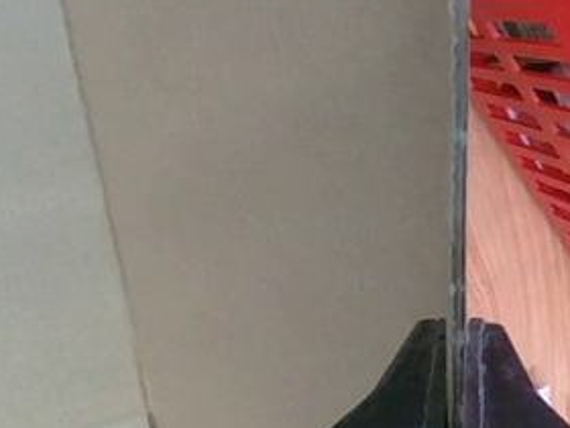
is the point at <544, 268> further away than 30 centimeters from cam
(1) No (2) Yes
(2) Yes

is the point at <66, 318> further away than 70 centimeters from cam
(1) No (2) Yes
(1) No

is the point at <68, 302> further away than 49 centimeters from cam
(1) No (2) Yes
(1) No

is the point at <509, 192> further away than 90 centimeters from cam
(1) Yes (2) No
(2) No

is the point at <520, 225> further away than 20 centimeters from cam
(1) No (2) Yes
(2) Yes

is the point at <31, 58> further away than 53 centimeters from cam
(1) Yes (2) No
(2) No

